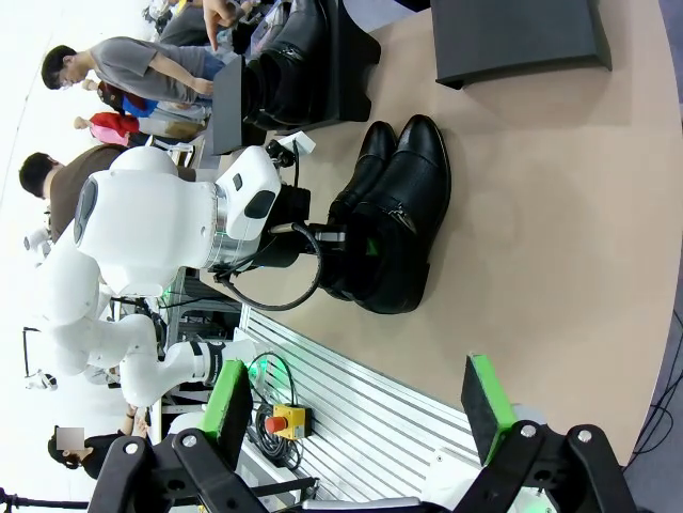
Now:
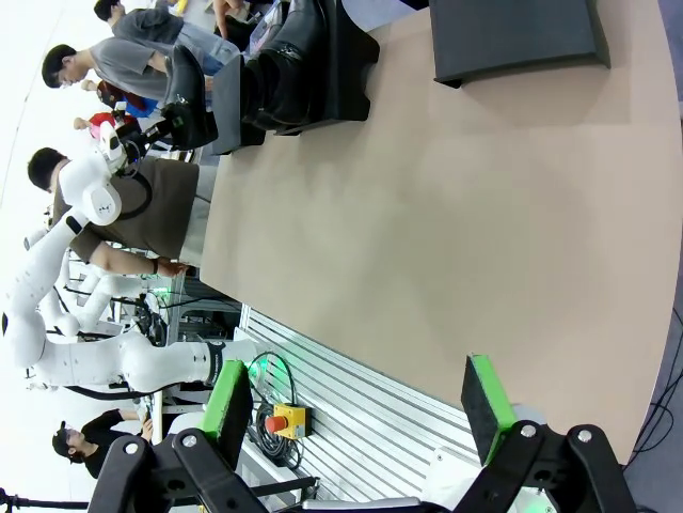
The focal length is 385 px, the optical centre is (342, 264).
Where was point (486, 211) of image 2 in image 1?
[487, 212]
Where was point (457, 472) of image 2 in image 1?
[457, 473]
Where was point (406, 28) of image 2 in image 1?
[407, 29]
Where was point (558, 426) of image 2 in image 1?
[558, 427]
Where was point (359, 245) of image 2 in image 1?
hidden
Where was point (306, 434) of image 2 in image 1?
[306, 435]
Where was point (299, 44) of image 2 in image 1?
[300, 44]
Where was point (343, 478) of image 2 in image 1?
[342, 478]
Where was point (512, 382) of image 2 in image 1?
[513, 383]
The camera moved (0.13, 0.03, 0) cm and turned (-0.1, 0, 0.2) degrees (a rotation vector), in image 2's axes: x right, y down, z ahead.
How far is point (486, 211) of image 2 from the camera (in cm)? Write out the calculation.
Same point in image 1: (487, 212)
Lens distortion: too large to triangulate
Estimated depth ~ 44.1 cm
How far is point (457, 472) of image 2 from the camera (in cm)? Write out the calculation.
Same point in image 1: (457, 473)
Lens distortion: too large to triangulate
Estimated depth ~ 53.8 cm
